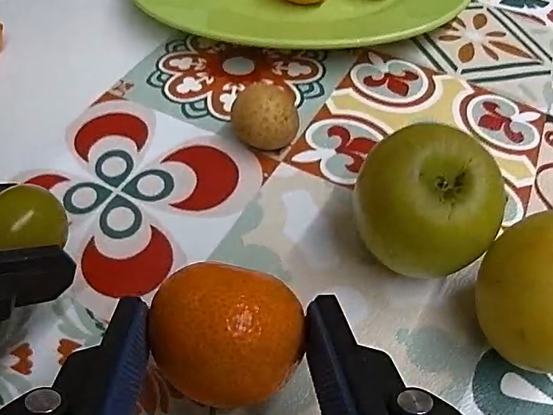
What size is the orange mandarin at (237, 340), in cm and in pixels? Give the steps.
Physical size ≈ 3.6 cm
Endpoints: (150, 321), (301, 354)
Size in pixels = √((301 − 150)² + (354 − 321)²) = 155 px
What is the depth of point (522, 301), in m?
0.111
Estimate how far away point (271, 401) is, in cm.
13.7
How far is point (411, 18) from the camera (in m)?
0.226
